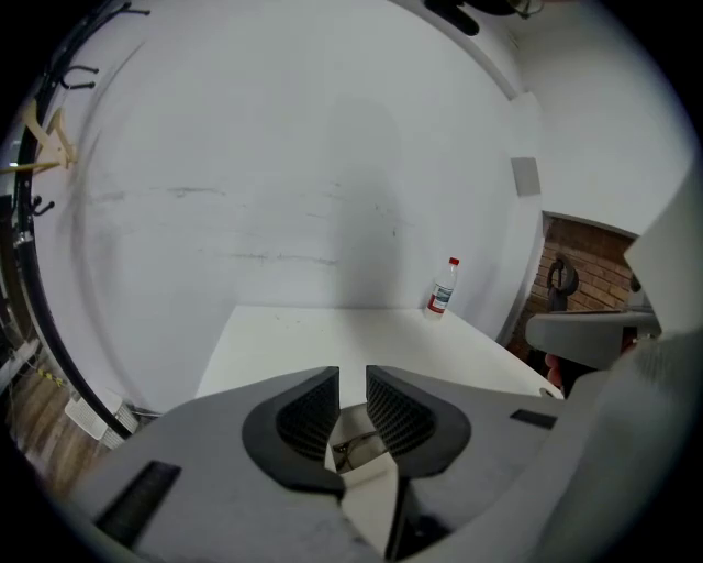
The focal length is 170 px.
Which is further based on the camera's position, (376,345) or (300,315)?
(300,315)

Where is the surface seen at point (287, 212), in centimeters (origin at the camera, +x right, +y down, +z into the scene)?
(-16.2, -16.9, 38.3)

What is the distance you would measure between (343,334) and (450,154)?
0.724 m

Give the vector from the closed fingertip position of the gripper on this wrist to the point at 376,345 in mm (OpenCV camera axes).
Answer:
(51, 106, 274)

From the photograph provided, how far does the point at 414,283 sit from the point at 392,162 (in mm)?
418

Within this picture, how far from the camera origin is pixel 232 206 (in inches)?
13.03

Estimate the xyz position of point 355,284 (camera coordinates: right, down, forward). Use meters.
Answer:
(0.010, 0.013, 0.513)

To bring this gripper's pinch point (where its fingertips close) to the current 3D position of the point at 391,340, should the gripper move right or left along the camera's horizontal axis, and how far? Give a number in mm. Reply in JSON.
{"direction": "right", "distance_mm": 96}

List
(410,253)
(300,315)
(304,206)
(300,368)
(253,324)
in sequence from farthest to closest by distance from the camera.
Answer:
(410,253)
(300,315)
(304,206)
(253,324)
(300,368)

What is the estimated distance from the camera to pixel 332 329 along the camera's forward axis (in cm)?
41.1

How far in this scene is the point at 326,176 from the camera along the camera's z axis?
0.384 meters

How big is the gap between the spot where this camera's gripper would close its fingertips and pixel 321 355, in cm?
24.2

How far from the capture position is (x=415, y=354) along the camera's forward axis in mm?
374

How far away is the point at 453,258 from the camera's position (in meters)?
0.506

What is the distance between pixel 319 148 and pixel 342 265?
0.322 metres

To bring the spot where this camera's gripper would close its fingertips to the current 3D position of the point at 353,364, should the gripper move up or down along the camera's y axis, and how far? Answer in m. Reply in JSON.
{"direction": "down", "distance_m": 0.118}

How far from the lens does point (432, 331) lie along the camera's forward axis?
1.610 feet

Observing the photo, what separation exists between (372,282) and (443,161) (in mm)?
508

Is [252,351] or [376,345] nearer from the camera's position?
[252,351]

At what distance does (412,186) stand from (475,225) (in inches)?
15.67

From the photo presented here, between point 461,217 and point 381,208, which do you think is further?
point 461,217

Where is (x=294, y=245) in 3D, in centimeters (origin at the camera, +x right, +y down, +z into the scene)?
(-14.9, -9.0, 41.7)

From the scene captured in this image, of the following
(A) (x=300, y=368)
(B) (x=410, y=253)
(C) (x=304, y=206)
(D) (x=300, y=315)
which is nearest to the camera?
(A) (x=300, y=368)

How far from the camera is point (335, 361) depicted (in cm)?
31.3

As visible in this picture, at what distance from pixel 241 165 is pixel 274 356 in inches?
17.23

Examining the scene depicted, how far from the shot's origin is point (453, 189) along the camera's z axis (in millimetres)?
527

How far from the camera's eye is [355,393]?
252 millimetres
